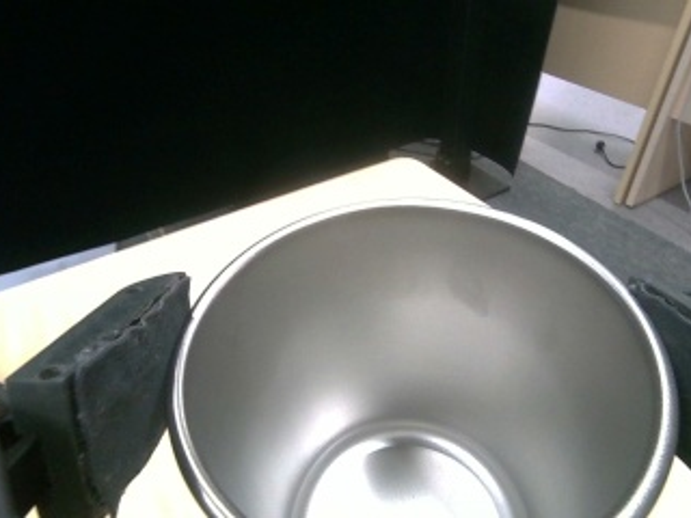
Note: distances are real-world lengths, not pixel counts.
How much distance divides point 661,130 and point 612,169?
388 mm

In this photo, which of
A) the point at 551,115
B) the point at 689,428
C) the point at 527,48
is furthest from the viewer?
the point at 551,115

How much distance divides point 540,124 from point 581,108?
0.907ft

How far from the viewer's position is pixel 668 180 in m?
1.541

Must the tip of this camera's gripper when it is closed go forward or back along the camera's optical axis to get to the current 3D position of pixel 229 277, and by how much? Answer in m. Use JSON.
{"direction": "back", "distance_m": 0.023}

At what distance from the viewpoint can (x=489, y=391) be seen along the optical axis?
0.330 ft

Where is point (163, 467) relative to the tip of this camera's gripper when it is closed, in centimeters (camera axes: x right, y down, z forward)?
(-12.8, 12.6, 18.9)

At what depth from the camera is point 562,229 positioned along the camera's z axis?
58.24 inches

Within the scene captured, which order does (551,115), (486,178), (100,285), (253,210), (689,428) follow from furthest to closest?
(551,115), (486,178), (253,210), (100,285), (689,428)

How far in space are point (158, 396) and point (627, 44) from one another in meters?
1.714

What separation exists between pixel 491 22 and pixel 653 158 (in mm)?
668

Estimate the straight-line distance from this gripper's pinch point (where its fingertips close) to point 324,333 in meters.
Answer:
0.020

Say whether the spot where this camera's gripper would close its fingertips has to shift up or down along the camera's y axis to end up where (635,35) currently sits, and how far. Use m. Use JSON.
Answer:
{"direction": "up", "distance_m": 0.668}

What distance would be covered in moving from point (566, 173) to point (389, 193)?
1.455m

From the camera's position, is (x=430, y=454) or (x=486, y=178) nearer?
(x=430, y=454)

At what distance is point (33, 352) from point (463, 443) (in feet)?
1.286

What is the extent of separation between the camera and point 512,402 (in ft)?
0.318

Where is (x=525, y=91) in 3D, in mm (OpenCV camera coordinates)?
(530, -492, 1360)

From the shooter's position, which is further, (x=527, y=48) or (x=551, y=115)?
(x=551, y=115)

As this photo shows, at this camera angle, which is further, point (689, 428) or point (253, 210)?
point (253, 210)

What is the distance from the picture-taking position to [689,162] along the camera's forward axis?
60.32 inches

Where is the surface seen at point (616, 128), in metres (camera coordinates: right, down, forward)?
(1.182, -0.570, 2.003)

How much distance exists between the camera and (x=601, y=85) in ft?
4.934

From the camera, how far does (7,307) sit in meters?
0.421

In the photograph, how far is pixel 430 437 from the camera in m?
0.108

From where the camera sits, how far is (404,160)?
591mm

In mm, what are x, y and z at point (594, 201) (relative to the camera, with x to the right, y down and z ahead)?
(860, -198, 1589)
